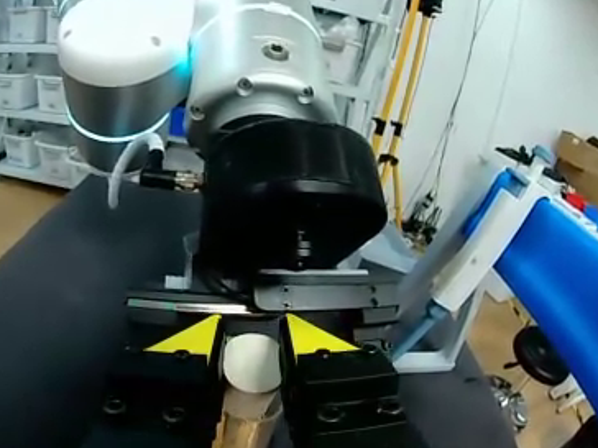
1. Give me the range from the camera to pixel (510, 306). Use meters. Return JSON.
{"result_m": 1.991}
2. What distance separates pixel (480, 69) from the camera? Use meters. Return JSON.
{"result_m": 2.181}
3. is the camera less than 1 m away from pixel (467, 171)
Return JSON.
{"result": false}
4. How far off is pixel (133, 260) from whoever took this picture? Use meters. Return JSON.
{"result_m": 0.457}
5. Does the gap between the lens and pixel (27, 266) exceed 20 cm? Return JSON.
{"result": true}
